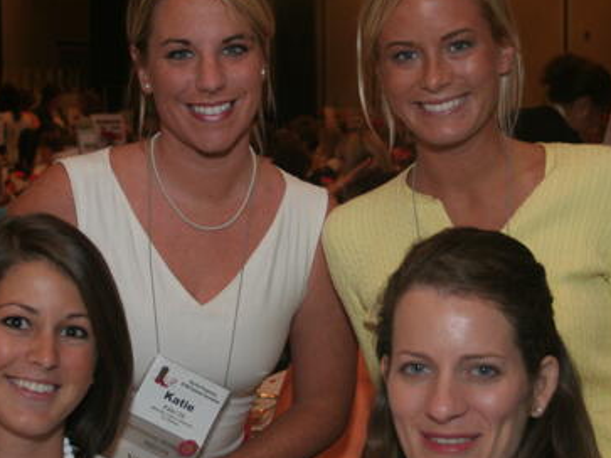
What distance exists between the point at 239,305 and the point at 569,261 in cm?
60

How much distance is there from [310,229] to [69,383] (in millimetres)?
638

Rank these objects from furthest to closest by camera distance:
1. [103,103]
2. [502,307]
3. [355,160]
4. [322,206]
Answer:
1. [103,103]
2. [355,160]
3. [322,206]
4. [502,307]

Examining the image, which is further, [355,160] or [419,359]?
[355,160]

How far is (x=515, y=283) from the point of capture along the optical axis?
1.63 meters

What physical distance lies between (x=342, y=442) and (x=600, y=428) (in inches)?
29.7

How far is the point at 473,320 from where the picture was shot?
1607 millimetres

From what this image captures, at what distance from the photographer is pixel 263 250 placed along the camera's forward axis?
7.71 feet

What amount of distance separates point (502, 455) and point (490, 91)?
609 mm

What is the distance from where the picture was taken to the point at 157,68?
2243mm

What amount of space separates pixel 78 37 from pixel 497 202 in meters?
18.5

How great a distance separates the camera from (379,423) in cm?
180

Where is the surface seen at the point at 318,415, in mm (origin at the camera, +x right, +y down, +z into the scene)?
(22, 305, 2324)

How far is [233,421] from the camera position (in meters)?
2.38

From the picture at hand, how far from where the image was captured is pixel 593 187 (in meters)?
1.99

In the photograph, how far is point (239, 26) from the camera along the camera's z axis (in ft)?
7.22

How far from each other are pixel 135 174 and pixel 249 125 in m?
0.23

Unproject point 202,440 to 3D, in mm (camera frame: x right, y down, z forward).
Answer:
(-151, 311, 2094)

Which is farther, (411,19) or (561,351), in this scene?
(411,19)

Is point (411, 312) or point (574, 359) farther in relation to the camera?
point (574, 359)

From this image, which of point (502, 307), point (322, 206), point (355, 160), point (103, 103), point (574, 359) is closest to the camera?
point (502, 307)

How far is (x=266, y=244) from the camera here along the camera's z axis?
7.73 ft

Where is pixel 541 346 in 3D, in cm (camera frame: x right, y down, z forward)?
(27, 14, 165)
